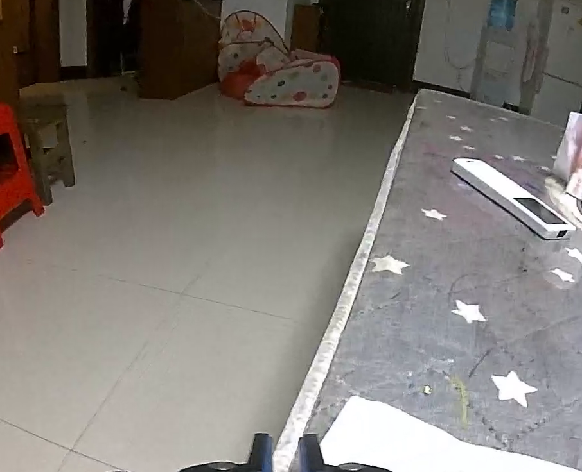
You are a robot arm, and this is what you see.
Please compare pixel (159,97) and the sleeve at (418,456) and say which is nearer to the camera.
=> sleeve at (418,456)
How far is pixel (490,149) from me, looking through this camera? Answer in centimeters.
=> 64.6
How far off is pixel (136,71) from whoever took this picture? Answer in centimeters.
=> 393.3
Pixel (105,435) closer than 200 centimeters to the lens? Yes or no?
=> Yes.
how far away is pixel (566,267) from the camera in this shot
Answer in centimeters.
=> 35.5
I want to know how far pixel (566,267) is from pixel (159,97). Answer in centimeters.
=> 364.5
